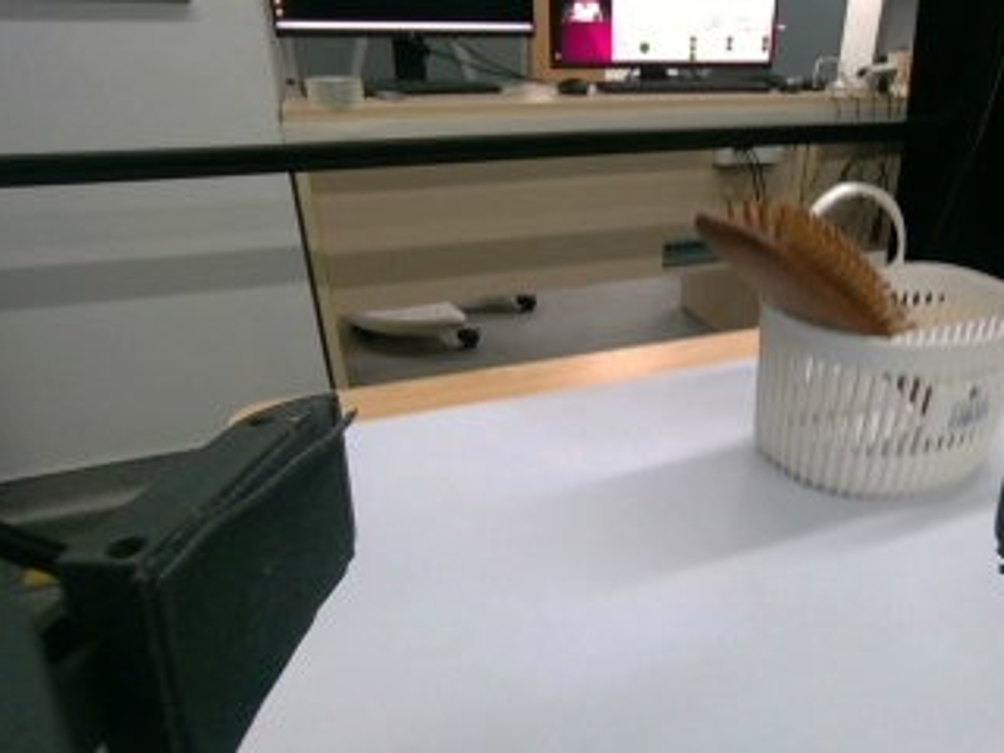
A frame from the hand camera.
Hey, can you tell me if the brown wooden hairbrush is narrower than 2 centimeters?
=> nope
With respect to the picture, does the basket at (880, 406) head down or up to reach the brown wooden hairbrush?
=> up
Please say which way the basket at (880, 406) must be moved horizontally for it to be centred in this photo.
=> left
